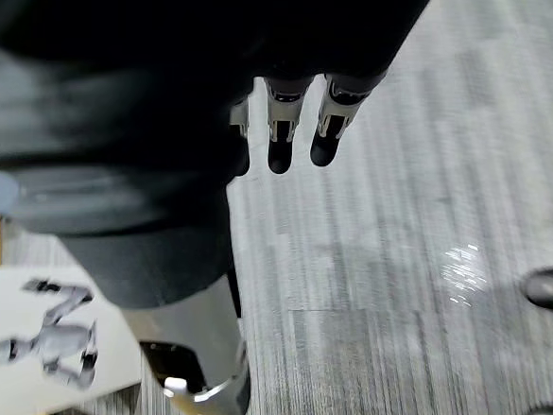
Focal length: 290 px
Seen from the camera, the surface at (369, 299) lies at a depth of 57.8 cm.
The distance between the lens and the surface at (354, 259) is 60.0 cm.
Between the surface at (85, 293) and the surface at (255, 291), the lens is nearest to the surface at (255, 291).
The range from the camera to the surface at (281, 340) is 69.2 cm.
